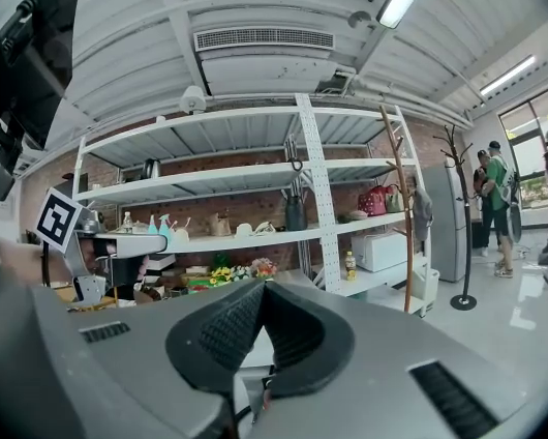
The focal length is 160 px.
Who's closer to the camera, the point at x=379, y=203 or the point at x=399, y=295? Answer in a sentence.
The nearer one is the point at x=379, y=203.
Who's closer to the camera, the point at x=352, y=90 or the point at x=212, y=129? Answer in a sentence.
The nearer one is the point at x=212, y=129.
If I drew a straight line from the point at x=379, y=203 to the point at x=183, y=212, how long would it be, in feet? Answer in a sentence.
I'd say 6ft.
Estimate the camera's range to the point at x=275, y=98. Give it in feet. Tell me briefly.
Depth: 5ft.
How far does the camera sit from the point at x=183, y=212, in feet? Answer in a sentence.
It's about 5ft away.
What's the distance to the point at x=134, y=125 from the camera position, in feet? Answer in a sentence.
It's roughly 5ft from the lens.
